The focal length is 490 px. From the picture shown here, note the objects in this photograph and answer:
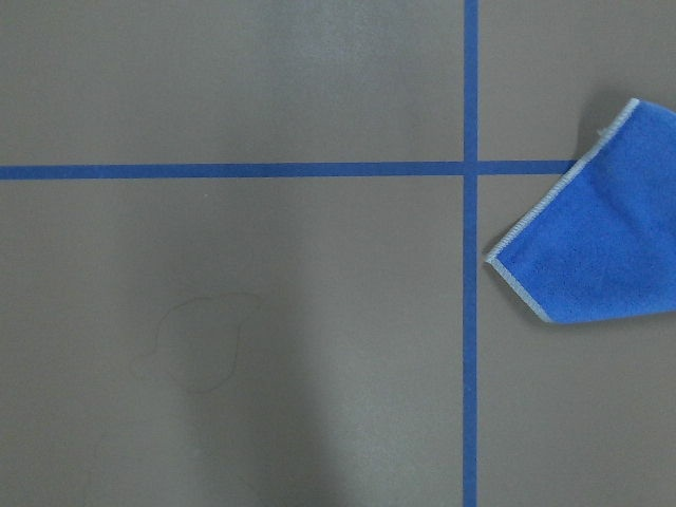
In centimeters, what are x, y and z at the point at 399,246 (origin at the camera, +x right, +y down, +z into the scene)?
(4.4, -0.4, 35.5)

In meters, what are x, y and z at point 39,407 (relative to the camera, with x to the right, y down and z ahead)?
(-0.223, 0.115, 0.361)

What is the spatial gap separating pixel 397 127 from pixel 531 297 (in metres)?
0.15

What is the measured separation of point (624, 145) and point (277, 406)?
0.31 m

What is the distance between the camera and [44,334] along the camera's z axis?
1.181 ft

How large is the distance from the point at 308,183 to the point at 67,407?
24.4 cm

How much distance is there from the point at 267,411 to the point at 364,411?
71mm

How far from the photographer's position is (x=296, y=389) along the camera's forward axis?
1.176 feet

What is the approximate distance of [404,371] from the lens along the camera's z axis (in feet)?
1.17

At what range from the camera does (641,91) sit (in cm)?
35.1

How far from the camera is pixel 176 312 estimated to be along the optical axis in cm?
35.8

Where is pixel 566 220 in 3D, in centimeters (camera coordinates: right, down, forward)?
(16.4, -2.3, 35.2)

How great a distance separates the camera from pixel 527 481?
358 mm

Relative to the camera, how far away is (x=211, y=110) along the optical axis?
0.35 m

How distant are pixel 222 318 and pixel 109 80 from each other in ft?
0.63

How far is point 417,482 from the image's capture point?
35.9 centimetres

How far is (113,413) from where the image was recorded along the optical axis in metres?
0.36

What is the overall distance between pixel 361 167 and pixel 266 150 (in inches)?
2.76
